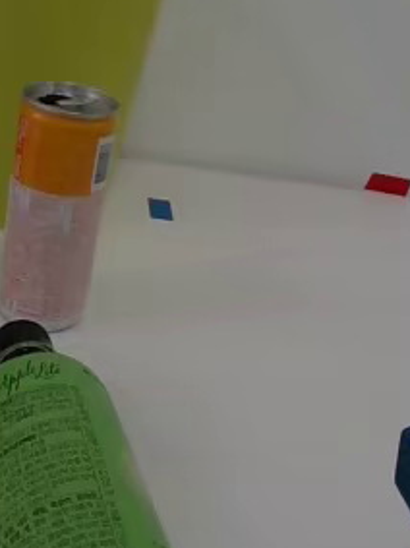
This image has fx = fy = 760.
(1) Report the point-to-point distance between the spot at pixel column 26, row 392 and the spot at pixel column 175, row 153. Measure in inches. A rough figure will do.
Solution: Taking depth into account, the spot at pixel column 26, row 392 and the spot at pixel column 175, row 153 are 18 in apart.
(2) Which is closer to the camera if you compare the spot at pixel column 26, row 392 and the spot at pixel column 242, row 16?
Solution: Between the spot at pixel column 26, row 392 and the spot at pixel column 242, row 16, the lens is nearest to the spot at pixel column 26, row 392.
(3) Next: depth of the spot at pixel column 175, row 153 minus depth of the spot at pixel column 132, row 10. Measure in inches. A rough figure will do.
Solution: Compared with the spot at pixel column 132, row 10, the spot at pixel column 175, row 153 is farther from the lens by 9 in.
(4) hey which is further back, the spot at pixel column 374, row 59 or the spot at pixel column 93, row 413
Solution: Of the two, the spot at pixel column 374, row 59 and the spot at pixel column 93, row 413, the farther is the spot at pixel column 374, row 59.
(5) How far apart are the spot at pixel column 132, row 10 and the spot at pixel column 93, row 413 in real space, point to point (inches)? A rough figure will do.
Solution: The actual distance between the spot at pixel column 132, row 10 and the spot at pixel column 93, row 413 is close to 12 in.
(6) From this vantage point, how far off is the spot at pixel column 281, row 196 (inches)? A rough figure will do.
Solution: As far as I can tell, the spot at pixel column 281, row 196 is 28 in from the camera.
